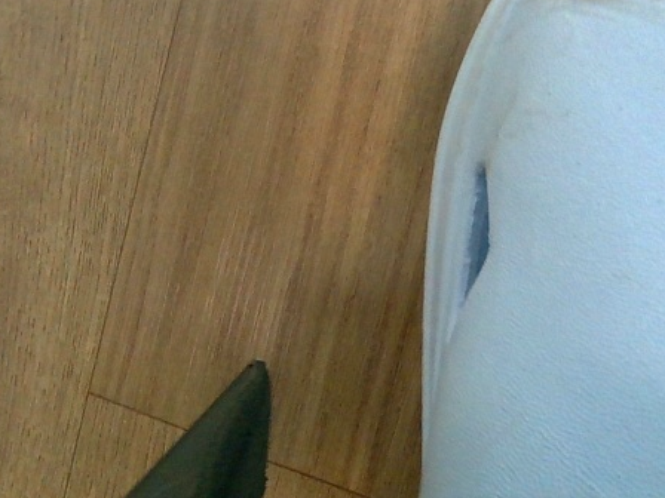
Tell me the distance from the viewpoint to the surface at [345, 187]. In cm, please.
13.8 cm
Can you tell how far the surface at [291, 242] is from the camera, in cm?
14.1 cm
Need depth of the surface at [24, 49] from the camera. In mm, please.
167 mm
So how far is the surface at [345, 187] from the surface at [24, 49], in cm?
10.4 cm
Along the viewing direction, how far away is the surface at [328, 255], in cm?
13.8 cm
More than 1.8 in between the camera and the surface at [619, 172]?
Yes
